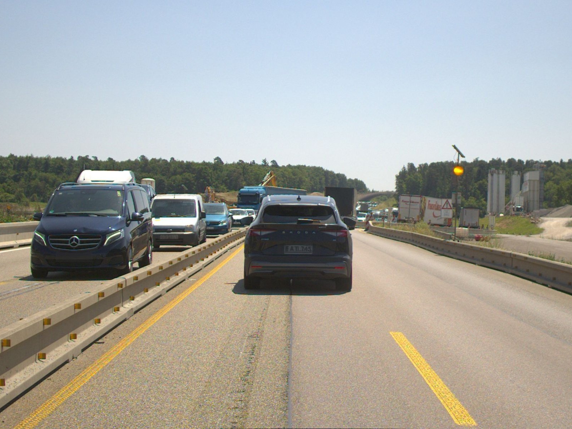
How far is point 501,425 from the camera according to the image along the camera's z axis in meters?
8.43

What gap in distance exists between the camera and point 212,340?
1317cm

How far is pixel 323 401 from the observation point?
9.19 m

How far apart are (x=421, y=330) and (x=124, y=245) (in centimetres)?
1058

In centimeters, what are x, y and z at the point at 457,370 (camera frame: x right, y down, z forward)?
(155, 141, 1110)

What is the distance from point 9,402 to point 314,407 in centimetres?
216

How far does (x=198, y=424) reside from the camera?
8.25 meters

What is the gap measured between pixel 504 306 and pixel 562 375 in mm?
7805

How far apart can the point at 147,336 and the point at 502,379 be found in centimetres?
453

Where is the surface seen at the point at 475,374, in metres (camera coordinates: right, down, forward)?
(1.68, 1.41, 10.86)

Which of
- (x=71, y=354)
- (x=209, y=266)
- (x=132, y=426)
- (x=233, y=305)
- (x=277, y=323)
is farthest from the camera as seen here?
(x=209, y=266)

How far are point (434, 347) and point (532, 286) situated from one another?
12.0m

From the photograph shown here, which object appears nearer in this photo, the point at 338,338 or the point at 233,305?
the point at 338,338

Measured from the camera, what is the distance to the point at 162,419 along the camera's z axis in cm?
848

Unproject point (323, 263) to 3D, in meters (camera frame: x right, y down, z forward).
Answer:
(0.58, 0.76, 19.11)

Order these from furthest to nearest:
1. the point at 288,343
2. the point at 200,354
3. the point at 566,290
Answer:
1. the point at 566,290
2. the point at 288,343
3. the point at 200,354

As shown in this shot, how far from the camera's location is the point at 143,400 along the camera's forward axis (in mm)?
9277

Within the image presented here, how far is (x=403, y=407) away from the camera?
9072 mm

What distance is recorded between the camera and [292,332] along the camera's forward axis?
14.0m

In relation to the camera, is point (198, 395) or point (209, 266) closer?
point (198, 395)

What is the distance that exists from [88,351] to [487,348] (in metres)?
4.20

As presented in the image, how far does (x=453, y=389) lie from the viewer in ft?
32.8

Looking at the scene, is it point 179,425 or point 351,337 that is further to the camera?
point 351,337
